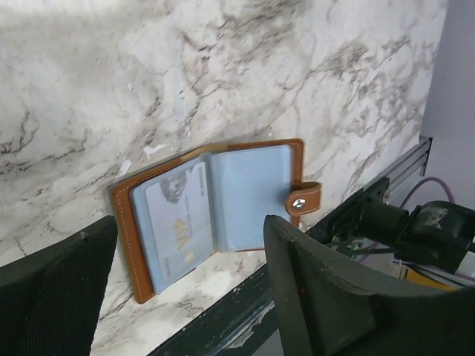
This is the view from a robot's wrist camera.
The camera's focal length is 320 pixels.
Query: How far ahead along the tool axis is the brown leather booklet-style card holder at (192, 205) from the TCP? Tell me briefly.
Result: 6.2 cm along the approach axis.
